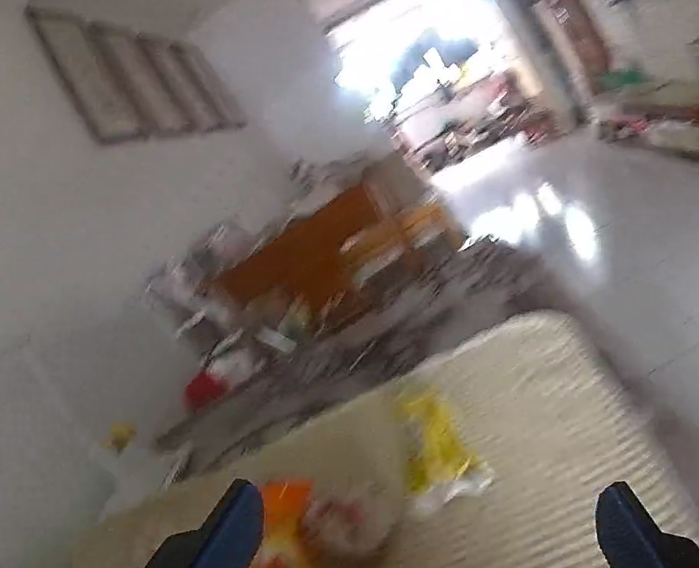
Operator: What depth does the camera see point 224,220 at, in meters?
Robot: Approx. 2.237 m
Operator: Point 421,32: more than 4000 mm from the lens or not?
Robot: Yep
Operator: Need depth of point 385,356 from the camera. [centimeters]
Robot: Approx. 66.0 cm
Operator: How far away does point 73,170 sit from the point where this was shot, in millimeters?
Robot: Approx. 1339 mm
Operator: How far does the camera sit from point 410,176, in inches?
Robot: Approx. 140.5 in
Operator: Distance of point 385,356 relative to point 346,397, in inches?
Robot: Approx. 3.2 in
